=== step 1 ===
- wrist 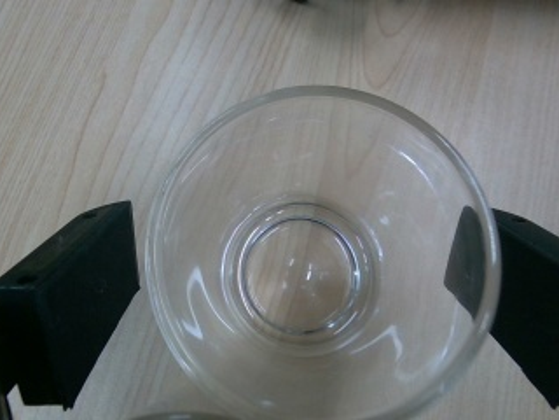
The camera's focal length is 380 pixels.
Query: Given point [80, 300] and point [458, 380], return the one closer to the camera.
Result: point [80, 300]
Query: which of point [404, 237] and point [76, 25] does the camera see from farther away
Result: point [76, 25]
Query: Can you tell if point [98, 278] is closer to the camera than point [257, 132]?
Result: yes
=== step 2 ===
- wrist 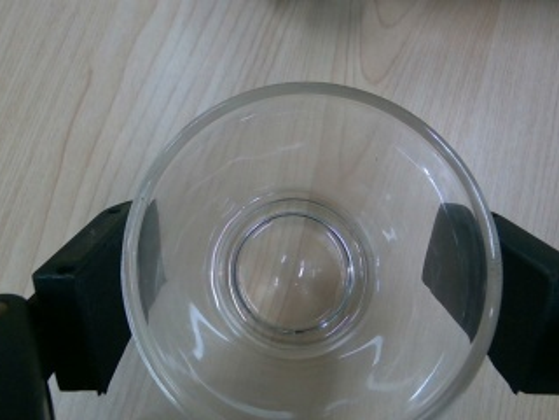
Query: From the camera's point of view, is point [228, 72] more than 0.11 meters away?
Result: yes
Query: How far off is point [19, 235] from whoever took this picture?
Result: 0.163 meters
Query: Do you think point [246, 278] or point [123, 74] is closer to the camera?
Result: point [246, 278]
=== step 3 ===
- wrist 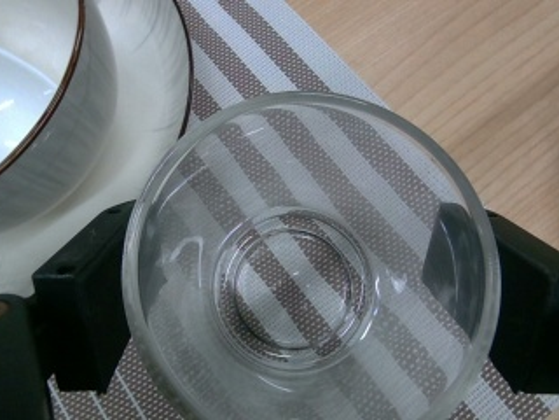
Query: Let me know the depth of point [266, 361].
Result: 0.133 meters
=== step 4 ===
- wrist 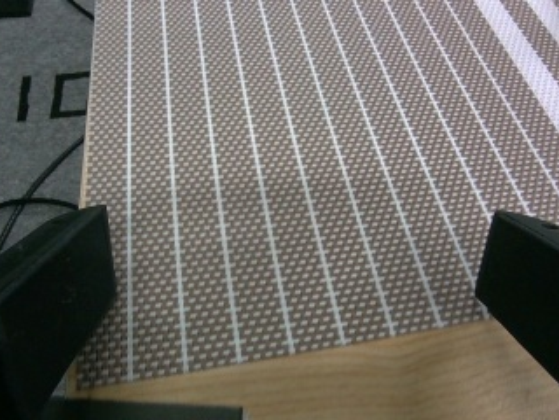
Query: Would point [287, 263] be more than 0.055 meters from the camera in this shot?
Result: yes
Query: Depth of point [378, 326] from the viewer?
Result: 0.097 meters
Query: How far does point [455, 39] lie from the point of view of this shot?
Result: 0.150 meters
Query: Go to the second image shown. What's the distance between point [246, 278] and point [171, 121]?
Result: 0.080 meters
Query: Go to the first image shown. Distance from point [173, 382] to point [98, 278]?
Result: 0.091 meters
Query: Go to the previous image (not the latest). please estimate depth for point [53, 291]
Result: 0.063 meters
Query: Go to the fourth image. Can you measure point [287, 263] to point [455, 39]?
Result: 0.114 meters
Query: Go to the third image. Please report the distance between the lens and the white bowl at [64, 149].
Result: 0.113 meters
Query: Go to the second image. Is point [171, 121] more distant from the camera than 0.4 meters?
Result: no
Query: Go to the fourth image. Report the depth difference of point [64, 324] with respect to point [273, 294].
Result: -0.032 meters
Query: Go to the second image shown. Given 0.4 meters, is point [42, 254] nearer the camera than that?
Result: yes
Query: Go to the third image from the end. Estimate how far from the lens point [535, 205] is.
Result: 0.161 meters
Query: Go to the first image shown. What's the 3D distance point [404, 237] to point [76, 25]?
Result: 0.194 meters
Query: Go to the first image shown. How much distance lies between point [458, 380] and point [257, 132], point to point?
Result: 0.128 meters
